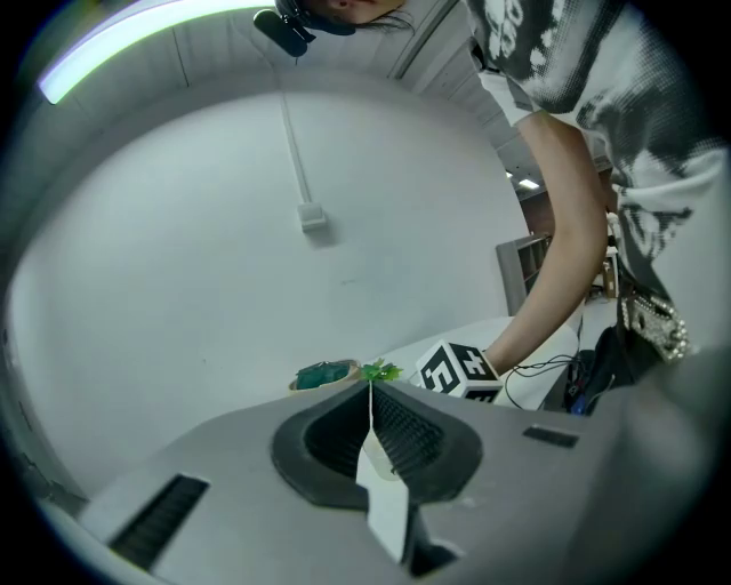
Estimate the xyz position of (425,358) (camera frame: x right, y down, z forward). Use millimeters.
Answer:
(73, 81, 204)

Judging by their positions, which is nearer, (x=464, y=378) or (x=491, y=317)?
(x=464, y=378)

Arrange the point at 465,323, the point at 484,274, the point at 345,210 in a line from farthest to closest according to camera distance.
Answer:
the point at 484,274 → the point at 465,323 → the point at 345,210

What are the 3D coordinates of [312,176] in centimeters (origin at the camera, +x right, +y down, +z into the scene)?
(-22.0, -47.2, 59.7)

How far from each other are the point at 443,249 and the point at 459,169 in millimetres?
662

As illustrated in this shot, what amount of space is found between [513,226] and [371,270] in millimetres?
1379

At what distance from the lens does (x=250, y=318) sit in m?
0.512

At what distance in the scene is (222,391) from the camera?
1.487ft

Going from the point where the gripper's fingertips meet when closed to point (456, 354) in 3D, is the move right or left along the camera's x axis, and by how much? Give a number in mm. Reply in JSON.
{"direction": "right", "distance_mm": 88}

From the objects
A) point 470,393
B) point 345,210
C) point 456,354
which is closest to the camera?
point 470,393

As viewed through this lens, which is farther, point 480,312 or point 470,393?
point 480,312

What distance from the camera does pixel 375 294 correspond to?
2.190ft

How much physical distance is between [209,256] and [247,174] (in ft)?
1.141

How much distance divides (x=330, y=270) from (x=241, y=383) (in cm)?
51.7

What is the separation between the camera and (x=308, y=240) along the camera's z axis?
1.938ft

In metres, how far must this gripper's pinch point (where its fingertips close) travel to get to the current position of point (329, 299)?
0.518

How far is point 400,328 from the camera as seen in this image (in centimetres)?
69.9

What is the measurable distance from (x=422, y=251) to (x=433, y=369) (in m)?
0.663

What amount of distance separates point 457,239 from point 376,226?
48.2 cm

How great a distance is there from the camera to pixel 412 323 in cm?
72.0

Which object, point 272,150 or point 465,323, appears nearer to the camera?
point 272,150

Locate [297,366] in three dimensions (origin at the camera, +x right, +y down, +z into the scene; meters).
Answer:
(-0.244, 0.253, 0.554)

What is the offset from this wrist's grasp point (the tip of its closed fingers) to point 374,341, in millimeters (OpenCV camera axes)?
(18, 130, 546)

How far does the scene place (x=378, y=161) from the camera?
27.81 inches

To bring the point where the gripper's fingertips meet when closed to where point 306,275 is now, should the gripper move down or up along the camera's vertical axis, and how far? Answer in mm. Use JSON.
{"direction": "up", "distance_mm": 117}

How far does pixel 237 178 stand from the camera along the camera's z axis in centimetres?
49.6

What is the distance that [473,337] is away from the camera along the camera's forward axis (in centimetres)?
56.2
